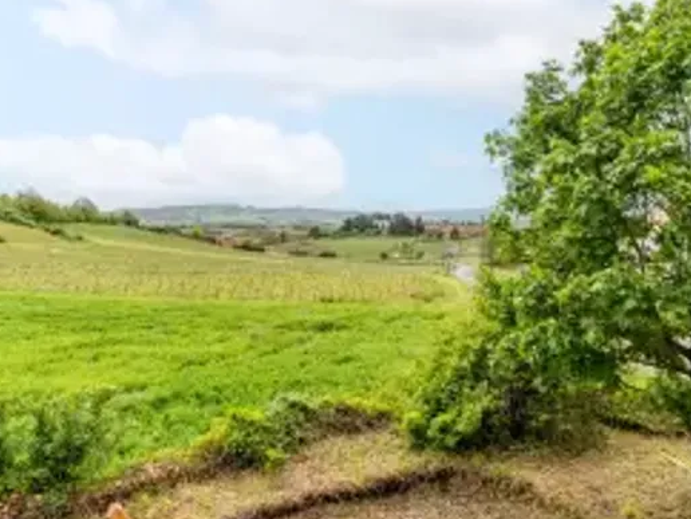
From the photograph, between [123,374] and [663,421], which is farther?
[123,374]

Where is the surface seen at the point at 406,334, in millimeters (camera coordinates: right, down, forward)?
(1314, 1627, 19973)

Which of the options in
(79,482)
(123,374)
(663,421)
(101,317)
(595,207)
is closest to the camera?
(595,207)

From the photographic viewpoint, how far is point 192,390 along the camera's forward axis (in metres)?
14.6

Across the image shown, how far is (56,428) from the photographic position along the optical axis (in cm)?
916

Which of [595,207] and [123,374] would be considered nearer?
[595,207]

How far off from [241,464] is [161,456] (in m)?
0.92

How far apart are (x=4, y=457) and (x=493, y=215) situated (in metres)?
5.61

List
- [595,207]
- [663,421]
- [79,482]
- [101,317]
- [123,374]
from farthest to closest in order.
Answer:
[101,317] → [123,374] → [663,421] → [79,482] → [595,207]

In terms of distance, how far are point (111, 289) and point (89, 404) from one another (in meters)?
17.3

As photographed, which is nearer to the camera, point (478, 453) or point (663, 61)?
point (663, 61)

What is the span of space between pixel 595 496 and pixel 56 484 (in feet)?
18.1

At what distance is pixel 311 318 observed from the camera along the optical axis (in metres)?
21.4

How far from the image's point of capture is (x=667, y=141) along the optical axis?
25.0ft

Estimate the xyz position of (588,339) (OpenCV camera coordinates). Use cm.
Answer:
(208, 68, 791)

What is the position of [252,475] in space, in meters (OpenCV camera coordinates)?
(-1.06, 2.44, 10.35)

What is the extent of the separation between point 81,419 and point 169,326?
11.7 meters

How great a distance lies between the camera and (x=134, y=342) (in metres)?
19.1

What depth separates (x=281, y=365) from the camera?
54.2ft

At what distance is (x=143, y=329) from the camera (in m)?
20.6

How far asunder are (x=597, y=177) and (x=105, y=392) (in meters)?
8.31

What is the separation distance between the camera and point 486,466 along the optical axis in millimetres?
10476

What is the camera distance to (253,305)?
23579mm
